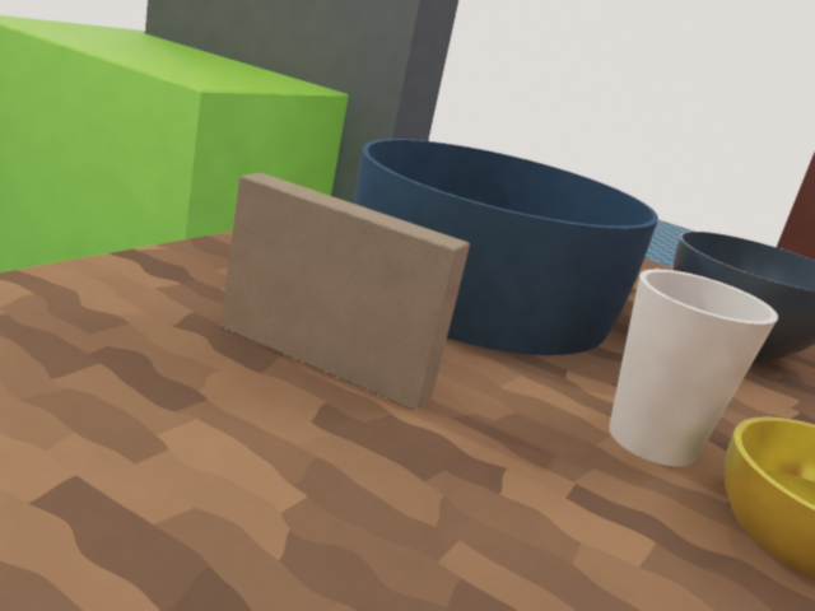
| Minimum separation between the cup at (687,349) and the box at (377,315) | 3.5 inches |
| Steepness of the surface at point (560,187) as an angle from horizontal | 89° |
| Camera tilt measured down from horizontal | 21° |
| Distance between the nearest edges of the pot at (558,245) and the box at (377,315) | 2.9 inches |
